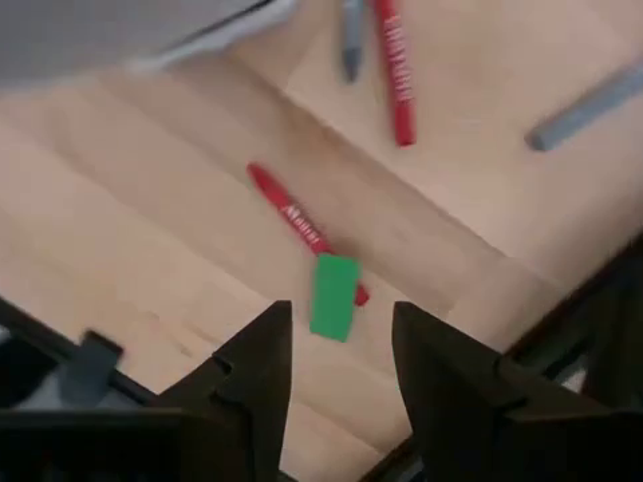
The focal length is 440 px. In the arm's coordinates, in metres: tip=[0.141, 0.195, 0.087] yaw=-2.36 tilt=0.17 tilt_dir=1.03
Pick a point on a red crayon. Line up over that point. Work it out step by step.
Red crayon: pixel (292, 220)
Spot straight below the gripper: (364, 201)
Error right in the image ≈ -0.032 m
Error up in the image ≈ -0.010 m
Image right, in the arm's axes = (cos(yaw), sin(yaw)) = (cos(-2.36), sin(-2.36)) = (-0.710, -0.704)
Image up, in the arm's axes = (-sin(yaw), cos(yaw)) = (0.704, -0.710)
Move = error right · image right + error up · image up = -0.032 · (-0.710, -0.704) + (-0.010) · (0.704, -0.710) = (0.016, 0.030) m
Target = tip + move = (0.141, 0.195) + (0.016, 0.030) = (0.157, 0.225) m
Distance to move = √(0.016² + 0.030²) = 0.034 m
Already lined up (within 0.02 m)? 0.034 ≥ 0.02, so no
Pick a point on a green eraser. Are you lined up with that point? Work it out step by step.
Green eraser: pixel (336, 295)
Spot straight below the gripper: (364, 201)
Error right in the image ≈ -0.010 m
Error up in the image ≈ -0.046 m
Image right, in the arm's axes = (cos(yaw), sin(yaw)) = (cos(-2.36), sin(-2.36)) = (-0.710, -0.704)
Image up, in the arm's axes = (-sin(yaw), cos(yaw)) = (0.704, -0.710)
Move = error right · image right + error up · image up = -0.010 · (-0.710, -0.704) + (-0.046) · (0.704, -0.710) = (-0.025, 0.040) m
Target = tip + move = (0.141, 0.195) + (-0.025, 0.040) = (0.116, 0.235) m
Distance to move = √((-0.025)² + 0.040²) = 0.047 m
Lined up (within 0.02 m)? 0.047 ≥ 0.02, so no
